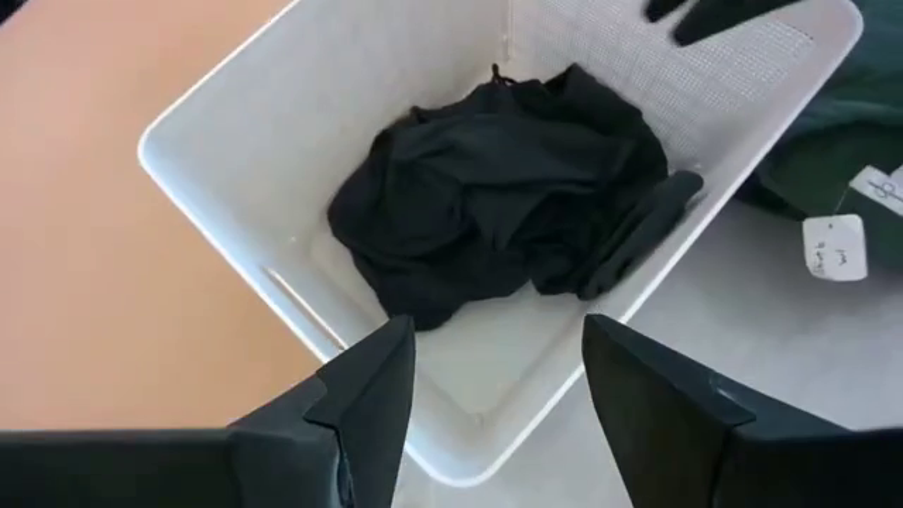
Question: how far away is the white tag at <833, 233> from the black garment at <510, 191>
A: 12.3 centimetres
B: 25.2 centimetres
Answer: B

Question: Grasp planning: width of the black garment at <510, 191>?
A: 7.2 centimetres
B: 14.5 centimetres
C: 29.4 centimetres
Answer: C

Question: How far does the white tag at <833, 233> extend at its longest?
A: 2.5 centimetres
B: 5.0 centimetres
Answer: B

